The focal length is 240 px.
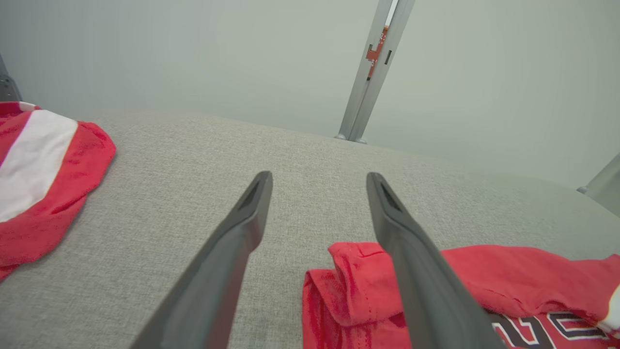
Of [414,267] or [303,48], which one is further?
[303,48]

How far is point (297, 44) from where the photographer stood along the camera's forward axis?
594 mm

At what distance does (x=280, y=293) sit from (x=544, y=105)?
0.934 meters

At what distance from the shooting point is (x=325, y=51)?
60.4cm

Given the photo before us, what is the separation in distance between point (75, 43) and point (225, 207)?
2.396 ft

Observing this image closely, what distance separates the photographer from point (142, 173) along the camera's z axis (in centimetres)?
24.7

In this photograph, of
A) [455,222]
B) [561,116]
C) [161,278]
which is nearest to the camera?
[161,278]

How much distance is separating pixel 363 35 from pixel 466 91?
0.343m

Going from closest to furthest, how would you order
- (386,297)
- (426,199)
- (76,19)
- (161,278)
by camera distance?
(386,297)
(161,278)
(426,199)
(76,19)

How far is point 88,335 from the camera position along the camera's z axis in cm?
13.3

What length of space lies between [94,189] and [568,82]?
1082mm

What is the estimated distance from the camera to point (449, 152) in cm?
77.8

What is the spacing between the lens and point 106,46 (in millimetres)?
587

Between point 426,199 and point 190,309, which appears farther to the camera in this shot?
point 426,199

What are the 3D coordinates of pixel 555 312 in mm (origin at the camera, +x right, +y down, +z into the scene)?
(229, 137, 203)

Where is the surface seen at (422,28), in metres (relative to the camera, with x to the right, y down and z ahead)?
(0.278, -0.340, 0.571)

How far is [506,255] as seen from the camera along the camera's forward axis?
22.5 centimetres

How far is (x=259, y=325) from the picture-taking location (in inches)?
6.21

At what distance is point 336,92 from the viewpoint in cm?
66.5

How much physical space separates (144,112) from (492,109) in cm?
87.5

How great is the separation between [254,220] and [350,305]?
93mm

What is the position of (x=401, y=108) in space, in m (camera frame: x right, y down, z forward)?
(0.271, -0.169, 0.690)
